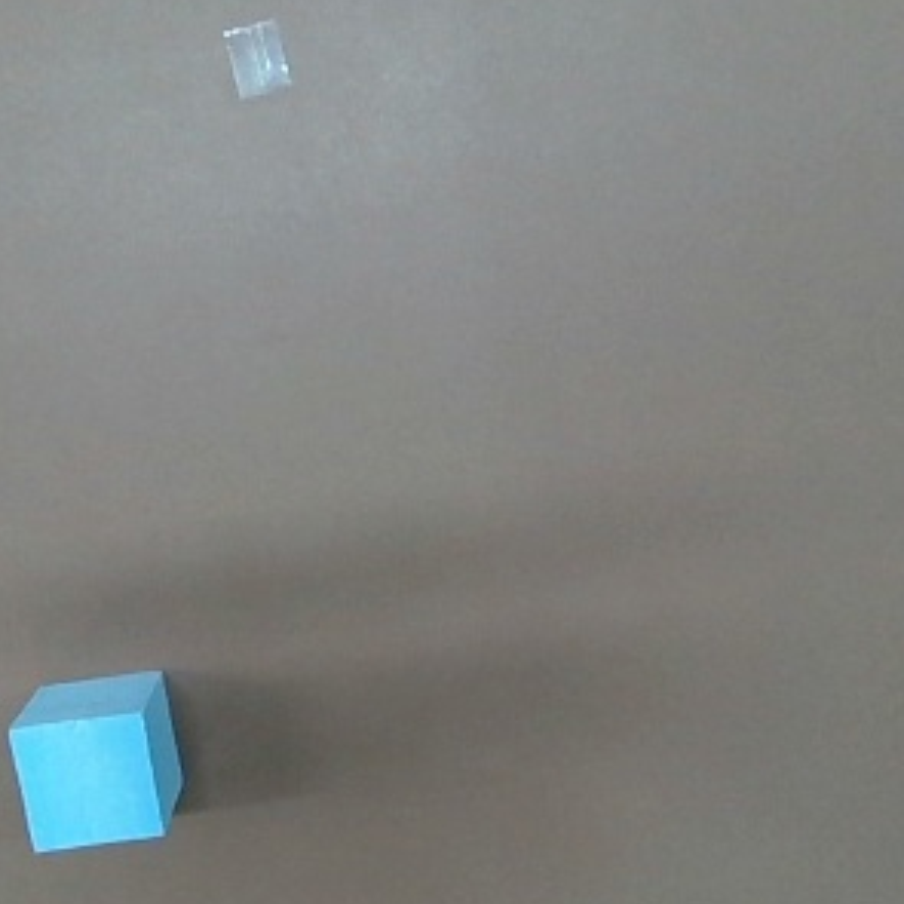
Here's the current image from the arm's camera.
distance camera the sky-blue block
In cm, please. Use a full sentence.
From the lens, the sky-blue block is about 52.8 centimetres away.

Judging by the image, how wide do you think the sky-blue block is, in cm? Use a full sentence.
The sky-blue block measures 7.1 centimetres across.

